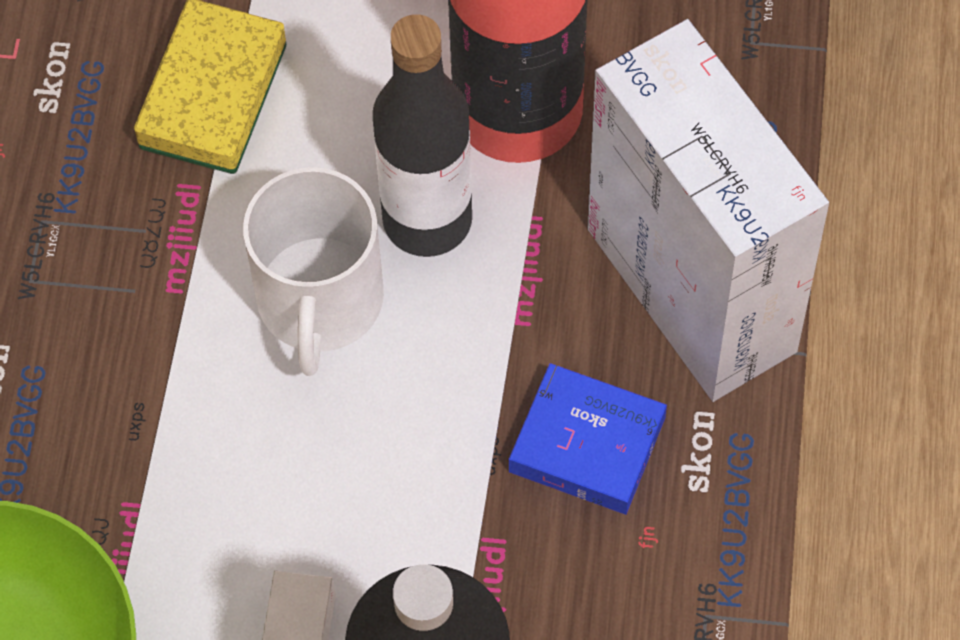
The mug seen at (x=314, y=247) sits 6ft from the camera.
The box seen at (x=587, y=438) sits 6ft from the camera.
The point at (x=837, y=212) sits 9ft from the camera.
The point at (x=133, y=183) sits 6ft from the camera.
The point at (x=460, y=194) sits 6ft from the camera.
